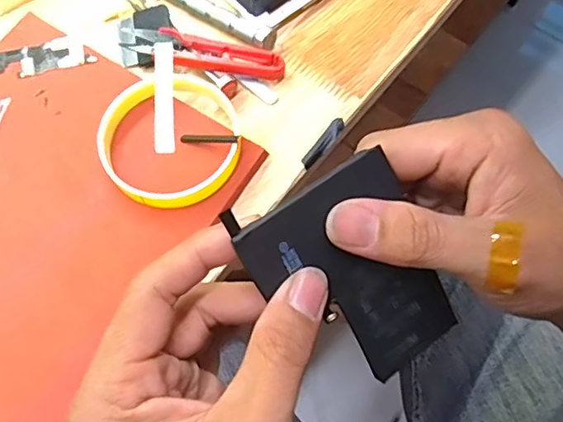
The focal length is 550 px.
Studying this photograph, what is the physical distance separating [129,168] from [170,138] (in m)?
0.03

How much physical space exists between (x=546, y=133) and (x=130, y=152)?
1039 mm

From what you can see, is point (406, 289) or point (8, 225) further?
point (8, 225)

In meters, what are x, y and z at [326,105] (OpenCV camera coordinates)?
(0.029, -0.068, 0.354)

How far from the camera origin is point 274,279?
0.20m

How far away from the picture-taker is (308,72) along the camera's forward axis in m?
0.36

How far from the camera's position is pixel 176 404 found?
0.18 m

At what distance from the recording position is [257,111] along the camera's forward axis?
35.2 cm

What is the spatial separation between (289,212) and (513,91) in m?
1.03

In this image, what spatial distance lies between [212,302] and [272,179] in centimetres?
14.5

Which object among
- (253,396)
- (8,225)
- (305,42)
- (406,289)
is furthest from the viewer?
(305,42)

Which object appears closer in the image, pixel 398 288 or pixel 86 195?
pixel 398 288

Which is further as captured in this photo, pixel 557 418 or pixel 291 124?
pixel 557 418

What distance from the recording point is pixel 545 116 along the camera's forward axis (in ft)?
3.71

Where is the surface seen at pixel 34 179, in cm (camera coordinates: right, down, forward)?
(-15.0, -1.9, 33.2)

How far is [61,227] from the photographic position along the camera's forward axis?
322mm

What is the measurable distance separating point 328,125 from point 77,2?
19.5 centimetres

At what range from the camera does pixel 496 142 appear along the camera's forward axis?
7.98 inches

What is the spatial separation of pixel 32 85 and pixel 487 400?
0.43 metres

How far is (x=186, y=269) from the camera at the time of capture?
0.19 m

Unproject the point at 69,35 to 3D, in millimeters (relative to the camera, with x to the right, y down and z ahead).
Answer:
(-142, -118, 367)

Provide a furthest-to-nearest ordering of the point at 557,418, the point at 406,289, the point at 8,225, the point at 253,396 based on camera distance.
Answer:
the point at 557,418 > the point at 8,225 > the point at 406,289 > the point at 253,396

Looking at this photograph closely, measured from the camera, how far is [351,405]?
92.5cm
